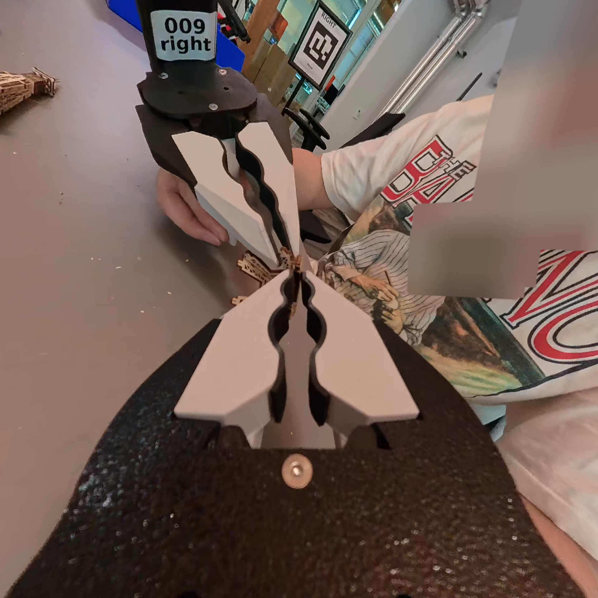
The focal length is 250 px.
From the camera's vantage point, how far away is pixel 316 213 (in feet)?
9.58

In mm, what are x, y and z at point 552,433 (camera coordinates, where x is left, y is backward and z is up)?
(-228, -226, -121)

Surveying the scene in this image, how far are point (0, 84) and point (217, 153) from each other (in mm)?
162

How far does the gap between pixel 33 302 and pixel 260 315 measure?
0.12 m

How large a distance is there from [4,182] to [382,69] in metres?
4.33

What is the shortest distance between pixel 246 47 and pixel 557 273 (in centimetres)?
412.4

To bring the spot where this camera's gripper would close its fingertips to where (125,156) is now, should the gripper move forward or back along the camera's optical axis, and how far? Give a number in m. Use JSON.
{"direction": "forward", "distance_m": 0.086}

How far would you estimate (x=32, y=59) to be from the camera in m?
0.24

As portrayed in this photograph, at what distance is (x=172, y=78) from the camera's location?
0.539ft

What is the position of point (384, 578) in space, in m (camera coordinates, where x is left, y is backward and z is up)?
(-0.013, -0.038, -0.042)

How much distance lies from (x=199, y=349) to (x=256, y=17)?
13.782 feet

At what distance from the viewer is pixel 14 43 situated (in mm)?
238

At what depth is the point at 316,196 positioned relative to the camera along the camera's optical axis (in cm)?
43.2

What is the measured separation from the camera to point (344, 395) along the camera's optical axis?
0.07 meters

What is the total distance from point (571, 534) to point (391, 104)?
4251mm

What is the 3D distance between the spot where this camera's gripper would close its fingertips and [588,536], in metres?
0.29

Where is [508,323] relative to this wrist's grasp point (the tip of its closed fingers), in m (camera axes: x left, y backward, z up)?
(-0.218, -0.109, -0.040)

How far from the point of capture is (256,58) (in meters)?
4.06

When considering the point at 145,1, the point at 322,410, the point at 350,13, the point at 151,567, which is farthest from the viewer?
the point at 350,13

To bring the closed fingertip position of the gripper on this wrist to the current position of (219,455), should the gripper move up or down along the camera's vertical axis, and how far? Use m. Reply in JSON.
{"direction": "down", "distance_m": 0.047}

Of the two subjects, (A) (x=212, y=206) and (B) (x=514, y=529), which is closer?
(B) (x=514, y=529)

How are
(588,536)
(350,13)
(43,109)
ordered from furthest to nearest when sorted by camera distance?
(350,13)
(43,109)
(588,536)

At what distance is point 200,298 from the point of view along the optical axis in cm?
19.0

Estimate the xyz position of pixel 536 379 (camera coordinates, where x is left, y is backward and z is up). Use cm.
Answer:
(-22.5, -23.8, -7.6)

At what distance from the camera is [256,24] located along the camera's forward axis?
2.85m

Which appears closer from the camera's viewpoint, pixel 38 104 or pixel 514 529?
pixel 514 529

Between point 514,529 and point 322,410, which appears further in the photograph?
point 322,410
